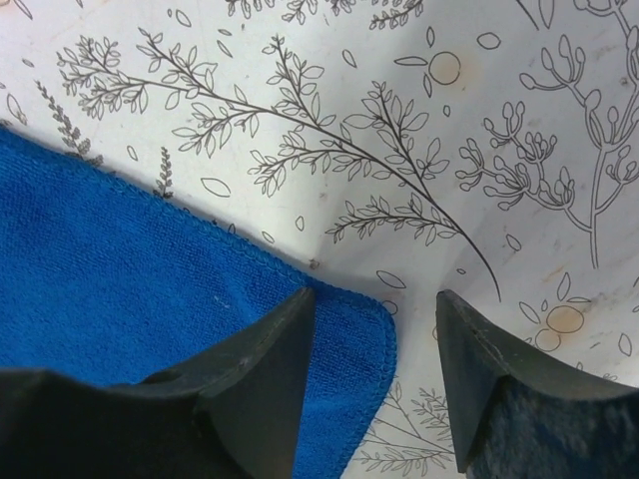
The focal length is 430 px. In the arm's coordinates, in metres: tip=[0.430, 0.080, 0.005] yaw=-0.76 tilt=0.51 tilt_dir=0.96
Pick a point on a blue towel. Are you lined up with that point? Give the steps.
Blue towel: pixel (103, 283)
Spot straight below the gripper: (374, 289)
Gap right in the picture ~ -0.107 m
Gap up in the picture ~ -0.005 m
Picture right, in the arm's axes = (cos(yaw), sin(yaw)) = (cos(-0.76), sin(-0.76)) = (0.725, -0.689)
Picture up, in the arm's axes = (-sin(yaw), cos(yaw)) = (0.689, 0.725)
Move = gap right * picture right + gap up * picture up = -0.107 * (0.725, -0.689) + (-0.005) * (0.689, 0.725) = (-0.081, 0.070) m
Goal = tip + move = (0.430, 0.080) + (-0.081, 0.070) = (0.349, 0.150) m
Length of the move = sqrt((-0.081)**2 + 0.070**2) = 0.107 m
Lined up (within 0.02 m)? 0.107 >= 0.02, so no
